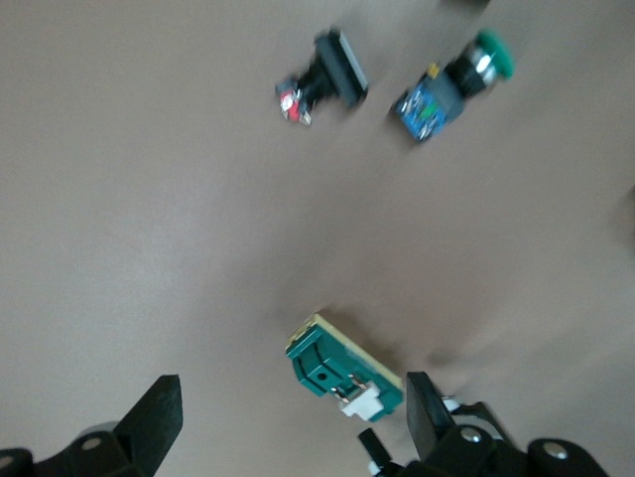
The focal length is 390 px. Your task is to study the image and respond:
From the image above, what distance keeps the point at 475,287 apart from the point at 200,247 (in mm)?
252

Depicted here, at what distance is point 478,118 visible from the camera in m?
0.29

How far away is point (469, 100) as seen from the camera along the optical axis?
0.948 feet

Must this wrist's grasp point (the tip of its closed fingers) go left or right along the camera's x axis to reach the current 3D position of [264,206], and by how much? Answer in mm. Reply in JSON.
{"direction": "left", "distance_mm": 36}

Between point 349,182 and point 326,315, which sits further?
point 326,315

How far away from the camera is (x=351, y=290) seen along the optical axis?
0.36 metres

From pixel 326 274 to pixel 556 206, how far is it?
20.3 centimetres

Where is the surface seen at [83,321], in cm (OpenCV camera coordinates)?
(-23.5, 8.1, 37.8)

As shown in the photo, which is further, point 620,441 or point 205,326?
point 620,441

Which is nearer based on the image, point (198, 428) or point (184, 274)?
point (184, 274)

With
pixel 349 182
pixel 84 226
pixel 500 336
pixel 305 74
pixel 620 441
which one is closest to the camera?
pixel 305 74

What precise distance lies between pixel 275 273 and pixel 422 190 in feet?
0.49

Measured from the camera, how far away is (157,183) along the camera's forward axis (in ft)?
1.05

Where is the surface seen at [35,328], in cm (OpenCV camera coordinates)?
(-28.7, 8.9, 38.3)

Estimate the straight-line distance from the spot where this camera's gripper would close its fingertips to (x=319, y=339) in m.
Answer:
0.18

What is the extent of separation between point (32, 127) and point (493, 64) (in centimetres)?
35.1

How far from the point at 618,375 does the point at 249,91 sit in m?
0.45

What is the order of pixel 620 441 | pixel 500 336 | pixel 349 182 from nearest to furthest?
pixel 349 182 → pixel 500 336 → pixel 620 441

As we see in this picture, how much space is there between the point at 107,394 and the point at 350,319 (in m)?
0.28

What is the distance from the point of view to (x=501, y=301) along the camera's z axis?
35.7 cm

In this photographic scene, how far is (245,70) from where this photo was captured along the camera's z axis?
0.29 meters

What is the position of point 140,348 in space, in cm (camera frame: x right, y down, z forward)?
(-18.3, 11.0, 38.9)

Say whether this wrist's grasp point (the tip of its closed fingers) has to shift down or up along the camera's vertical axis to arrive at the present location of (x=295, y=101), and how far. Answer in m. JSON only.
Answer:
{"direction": "up", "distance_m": 0.159}

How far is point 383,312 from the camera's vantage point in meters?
0.36

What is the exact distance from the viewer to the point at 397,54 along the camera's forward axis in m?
0.28

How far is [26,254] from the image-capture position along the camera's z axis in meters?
0.35

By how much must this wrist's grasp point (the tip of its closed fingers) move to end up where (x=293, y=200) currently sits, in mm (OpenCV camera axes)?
(-12, -93, 160)
